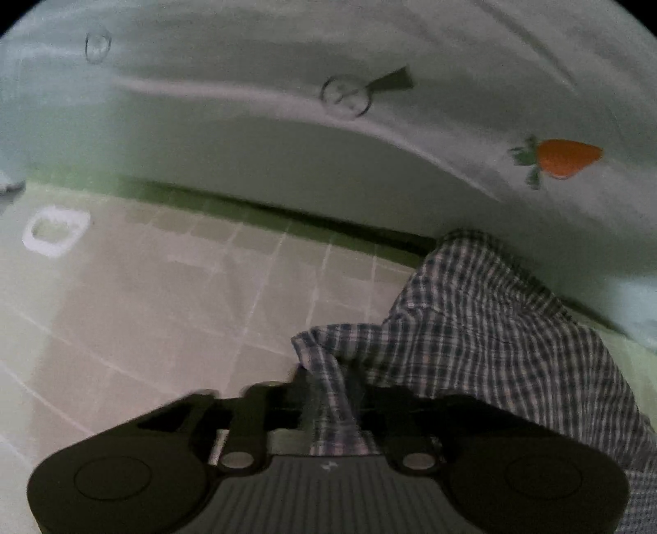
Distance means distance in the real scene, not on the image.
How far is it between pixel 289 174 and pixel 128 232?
0.479 feet

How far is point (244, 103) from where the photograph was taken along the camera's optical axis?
148 millimetres

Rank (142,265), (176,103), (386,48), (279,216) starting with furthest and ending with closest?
1. (279,216)
2. (142,265)
3. (176,103)
4. (386,48)

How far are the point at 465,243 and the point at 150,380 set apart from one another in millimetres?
233

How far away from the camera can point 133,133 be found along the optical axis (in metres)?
0.17

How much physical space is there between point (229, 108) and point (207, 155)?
0.04 metres

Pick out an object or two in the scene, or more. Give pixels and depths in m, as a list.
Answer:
- blue-and-white checked garment (493, 329): 0.191 m
- green gridded mat (164, 308): 0.187 m
- pale blue-white buttoned fabric (288, 164): 0.183 m
- orange fruit motif (567, 158): 0.133 m

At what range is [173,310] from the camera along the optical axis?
7.40 inches

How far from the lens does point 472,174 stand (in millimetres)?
160

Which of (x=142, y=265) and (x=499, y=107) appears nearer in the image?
(x=499, y=107)

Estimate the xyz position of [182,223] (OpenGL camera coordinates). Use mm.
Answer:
(-120, 66, -229)

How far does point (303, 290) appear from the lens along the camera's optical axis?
21.8cm

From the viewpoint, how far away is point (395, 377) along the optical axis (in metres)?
0.17

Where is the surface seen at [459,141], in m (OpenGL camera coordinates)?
(0.075, 0.093, -0.147)

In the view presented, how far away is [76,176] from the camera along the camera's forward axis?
212mm

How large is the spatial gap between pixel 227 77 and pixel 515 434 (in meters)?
0.21

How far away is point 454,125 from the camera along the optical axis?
141 millimetres

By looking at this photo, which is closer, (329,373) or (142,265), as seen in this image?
(329,373)
